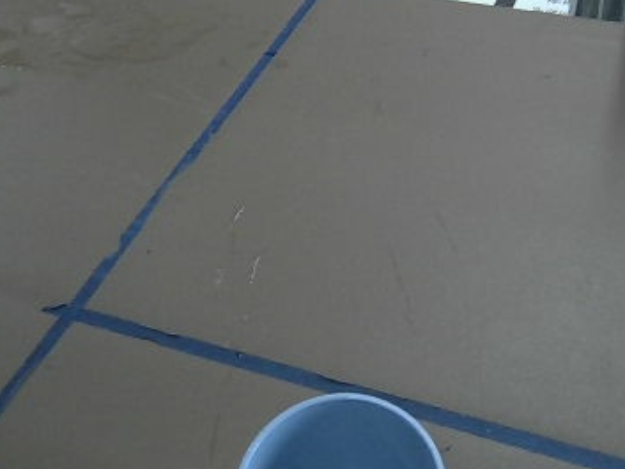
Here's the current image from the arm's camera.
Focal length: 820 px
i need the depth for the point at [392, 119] About 23.8 inches.
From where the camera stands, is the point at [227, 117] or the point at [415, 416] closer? The point at [415, 416] is the nearer one.
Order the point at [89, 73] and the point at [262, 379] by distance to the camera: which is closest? The point at [262, 379] is closer.
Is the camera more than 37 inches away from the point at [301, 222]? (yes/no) No
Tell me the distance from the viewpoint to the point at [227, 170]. Close to 22.9 inches.
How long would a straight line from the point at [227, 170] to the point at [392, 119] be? I'd say 5.0 inches.
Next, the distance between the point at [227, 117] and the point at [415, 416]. It comes to 11.5 inches.
